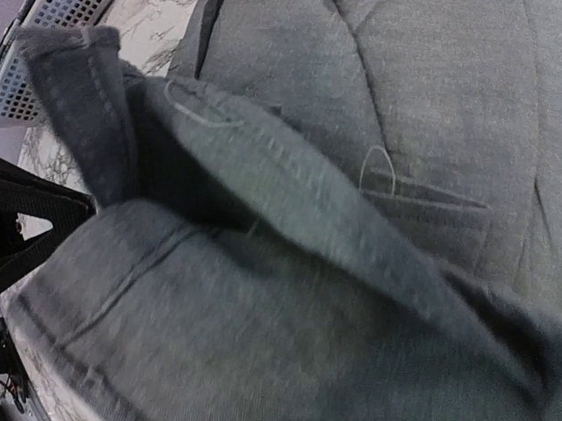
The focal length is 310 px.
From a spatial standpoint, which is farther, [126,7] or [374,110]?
[126,7]

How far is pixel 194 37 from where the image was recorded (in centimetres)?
17.0

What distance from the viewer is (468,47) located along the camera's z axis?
101 millimetres

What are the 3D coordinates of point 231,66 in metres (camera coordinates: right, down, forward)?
(-0.026, -0.076, 0.151)

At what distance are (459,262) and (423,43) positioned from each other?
0.090 metres

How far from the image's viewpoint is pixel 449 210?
101mm

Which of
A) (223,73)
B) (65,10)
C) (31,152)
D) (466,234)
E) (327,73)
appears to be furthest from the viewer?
(31,152)

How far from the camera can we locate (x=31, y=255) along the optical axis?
0.105 m

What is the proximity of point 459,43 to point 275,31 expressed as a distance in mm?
87

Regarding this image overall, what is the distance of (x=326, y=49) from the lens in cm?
12.0

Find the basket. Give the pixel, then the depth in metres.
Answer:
(69, 9), 0.289 metres

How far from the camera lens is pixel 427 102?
10.9cm

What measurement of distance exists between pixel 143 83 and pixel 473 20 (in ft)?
0.460

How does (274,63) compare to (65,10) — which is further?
(65,10)

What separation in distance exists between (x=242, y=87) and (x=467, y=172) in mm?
110

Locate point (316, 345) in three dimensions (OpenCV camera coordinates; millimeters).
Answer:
(11, 39, 84)

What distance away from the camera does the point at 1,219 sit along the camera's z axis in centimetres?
11.4

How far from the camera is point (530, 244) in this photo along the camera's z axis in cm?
8.5
